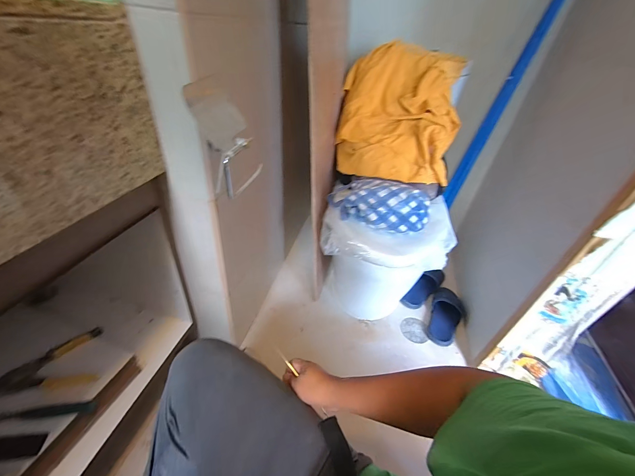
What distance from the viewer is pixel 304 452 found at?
0.419 m

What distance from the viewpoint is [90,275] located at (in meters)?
0.857

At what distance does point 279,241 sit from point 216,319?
413 mm

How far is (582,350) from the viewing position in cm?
102.6

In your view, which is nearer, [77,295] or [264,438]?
[264,438]

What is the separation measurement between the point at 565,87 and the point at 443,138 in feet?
1.537

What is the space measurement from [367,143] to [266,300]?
690mm

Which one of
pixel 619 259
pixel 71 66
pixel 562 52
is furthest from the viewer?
pixel 562 52

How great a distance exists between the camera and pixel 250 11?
21.02 inches

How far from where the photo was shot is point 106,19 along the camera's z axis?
371mm

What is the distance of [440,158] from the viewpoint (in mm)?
828

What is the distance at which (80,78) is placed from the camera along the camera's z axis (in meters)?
0.356

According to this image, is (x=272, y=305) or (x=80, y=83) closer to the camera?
(x=80, y=83)

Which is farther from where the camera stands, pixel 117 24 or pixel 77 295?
pixel 77 295

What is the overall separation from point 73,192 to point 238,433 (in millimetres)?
425

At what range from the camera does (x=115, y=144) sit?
1.401 feet

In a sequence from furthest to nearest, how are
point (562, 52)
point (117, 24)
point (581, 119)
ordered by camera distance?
point (562, 52), point (581, 119), point (117, 24)

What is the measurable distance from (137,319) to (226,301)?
0.955 feet

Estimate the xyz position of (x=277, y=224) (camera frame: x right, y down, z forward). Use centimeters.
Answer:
(-15.1, -5.0, 102.9)

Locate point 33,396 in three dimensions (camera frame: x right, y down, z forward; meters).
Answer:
(-0.620, 0.347, 0.602)

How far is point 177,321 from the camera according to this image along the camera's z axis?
84.8 centimetres

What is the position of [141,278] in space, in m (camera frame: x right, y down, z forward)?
(-0.562, 0.128, 0.878)

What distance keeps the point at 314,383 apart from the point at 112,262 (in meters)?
0.782
